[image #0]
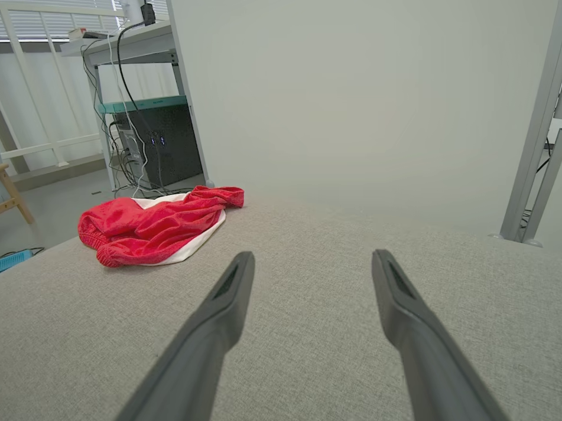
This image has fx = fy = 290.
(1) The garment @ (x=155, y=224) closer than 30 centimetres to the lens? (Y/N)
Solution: N
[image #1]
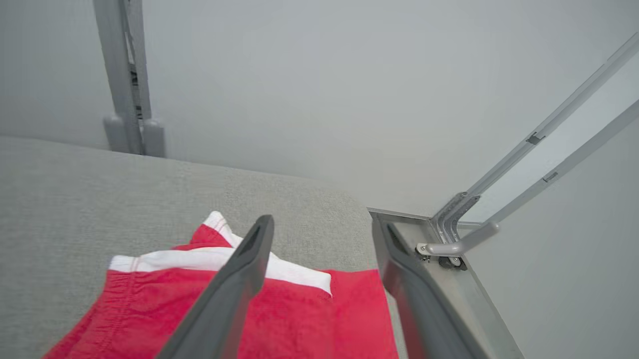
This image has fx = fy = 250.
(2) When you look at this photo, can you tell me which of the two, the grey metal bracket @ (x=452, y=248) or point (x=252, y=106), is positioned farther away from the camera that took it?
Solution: The grey metal bracket @ (x=452, y=248)
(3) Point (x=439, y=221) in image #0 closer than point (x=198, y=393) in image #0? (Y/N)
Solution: N
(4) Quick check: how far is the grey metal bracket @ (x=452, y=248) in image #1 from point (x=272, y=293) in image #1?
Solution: About 86 centimetres
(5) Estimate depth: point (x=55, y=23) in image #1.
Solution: About 38 centimetres
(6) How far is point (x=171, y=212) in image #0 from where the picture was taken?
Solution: About 42 centimetres
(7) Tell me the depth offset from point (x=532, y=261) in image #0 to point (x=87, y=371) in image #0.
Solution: About -6 centimetres
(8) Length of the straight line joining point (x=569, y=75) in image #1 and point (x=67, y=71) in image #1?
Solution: About 112 centimetres
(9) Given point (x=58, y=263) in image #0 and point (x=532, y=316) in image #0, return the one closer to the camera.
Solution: Point (x=532, y=316) in image #0
